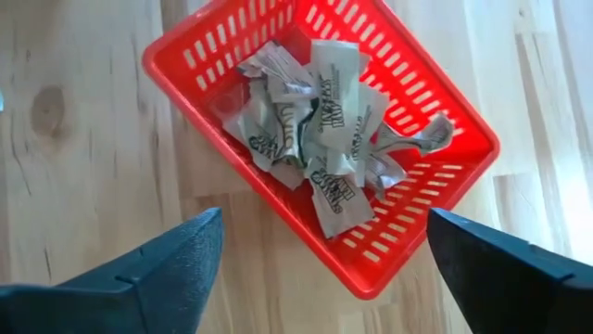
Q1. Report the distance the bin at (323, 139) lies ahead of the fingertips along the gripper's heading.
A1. That'd be 7.1 cm.

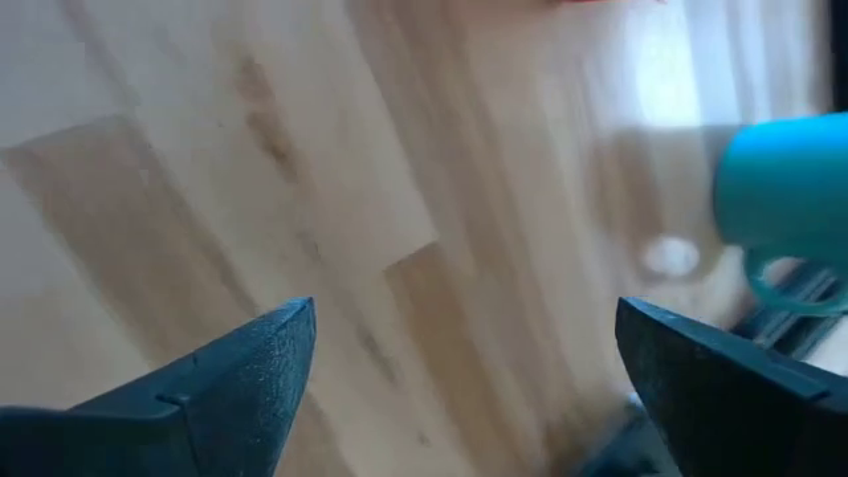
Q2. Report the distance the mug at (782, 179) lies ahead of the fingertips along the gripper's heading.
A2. That'd be 17.8 cm.

